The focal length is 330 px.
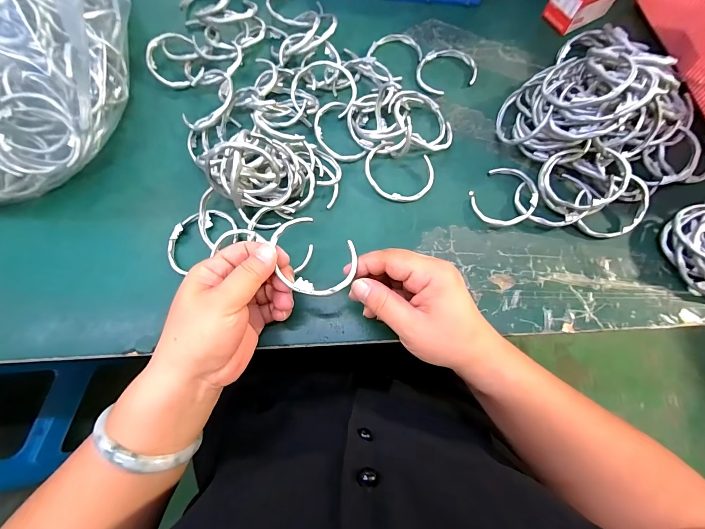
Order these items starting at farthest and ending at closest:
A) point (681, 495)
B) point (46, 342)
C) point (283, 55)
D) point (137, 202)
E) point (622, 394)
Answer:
point (622, 394) > point (283, 55) > point (137, 202) > point (46, 342) > point (681, 495)

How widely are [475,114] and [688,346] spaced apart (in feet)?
4.050

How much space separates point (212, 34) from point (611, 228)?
468 millimetres

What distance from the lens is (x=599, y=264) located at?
30.6 cm

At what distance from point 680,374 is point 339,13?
134.4cm

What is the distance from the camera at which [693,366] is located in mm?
1016

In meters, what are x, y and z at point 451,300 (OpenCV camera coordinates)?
(0.066, 0.024, 0.218)

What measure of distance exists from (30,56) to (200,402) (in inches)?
13.23

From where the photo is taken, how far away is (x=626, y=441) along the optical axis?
0.233 m

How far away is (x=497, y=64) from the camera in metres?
0.372

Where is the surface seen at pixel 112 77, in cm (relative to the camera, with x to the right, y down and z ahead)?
(-24.6, -19.1, 33.5)

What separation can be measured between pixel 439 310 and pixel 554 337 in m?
0.994

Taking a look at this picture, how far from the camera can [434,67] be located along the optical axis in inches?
14.58

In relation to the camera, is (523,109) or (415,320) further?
(523,109)

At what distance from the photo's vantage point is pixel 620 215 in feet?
1.052

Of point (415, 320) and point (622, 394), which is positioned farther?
point (622, 394)

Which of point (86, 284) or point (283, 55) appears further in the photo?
point (283, 55)

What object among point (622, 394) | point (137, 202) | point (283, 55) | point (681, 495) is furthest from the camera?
point (622, 394)

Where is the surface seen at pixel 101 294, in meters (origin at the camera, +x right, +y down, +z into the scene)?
(-0.225, 0.027, 0.290)

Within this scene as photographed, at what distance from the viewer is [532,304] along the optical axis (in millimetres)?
296

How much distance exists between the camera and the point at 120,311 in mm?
286

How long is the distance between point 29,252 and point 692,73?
0.684m

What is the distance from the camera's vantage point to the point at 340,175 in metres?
0.321
